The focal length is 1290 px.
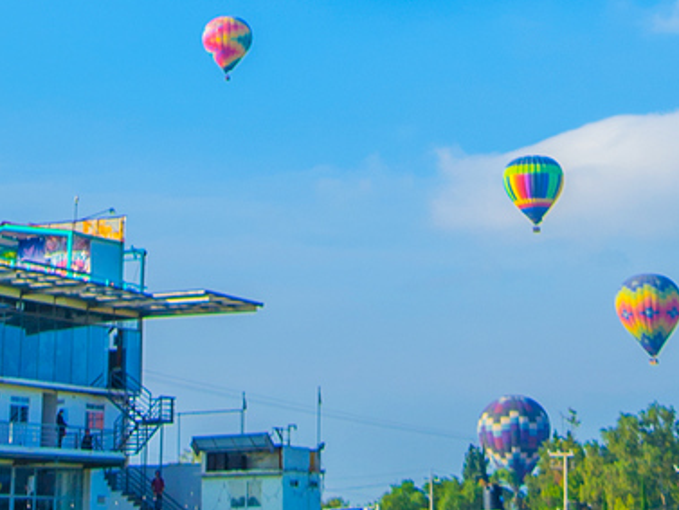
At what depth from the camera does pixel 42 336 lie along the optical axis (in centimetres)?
4911

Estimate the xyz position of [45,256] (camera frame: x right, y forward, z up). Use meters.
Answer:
(-12.04, 52.37, -0.08)

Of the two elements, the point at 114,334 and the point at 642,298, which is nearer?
the point at 114,334

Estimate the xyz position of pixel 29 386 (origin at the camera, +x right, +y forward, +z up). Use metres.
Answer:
(-11.64, 47.98, -4.94)

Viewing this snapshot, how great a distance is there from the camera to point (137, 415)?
5175 centimetres

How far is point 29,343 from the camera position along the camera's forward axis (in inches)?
1911

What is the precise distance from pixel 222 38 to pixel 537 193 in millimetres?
18741

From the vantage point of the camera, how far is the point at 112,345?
5288 centimetres

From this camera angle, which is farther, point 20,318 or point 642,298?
point 642,298

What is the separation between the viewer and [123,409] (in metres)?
51.9

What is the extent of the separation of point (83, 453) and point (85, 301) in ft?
22.7

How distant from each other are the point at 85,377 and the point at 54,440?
434cm

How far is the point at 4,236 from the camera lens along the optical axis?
52.7 m

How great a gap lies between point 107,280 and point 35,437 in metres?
7.84

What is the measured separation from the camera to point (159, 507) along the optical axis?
161ft

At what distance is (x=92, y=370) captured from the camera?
5110cm

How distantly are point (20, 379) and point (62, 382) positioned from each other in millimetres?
2169

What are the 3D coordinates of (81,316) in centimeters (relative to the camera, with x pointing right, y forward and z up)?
(-1027, 5103, -244)

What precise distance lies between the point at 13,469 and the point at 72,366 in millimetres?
5251

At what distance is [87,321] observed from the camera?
5120 centimetres
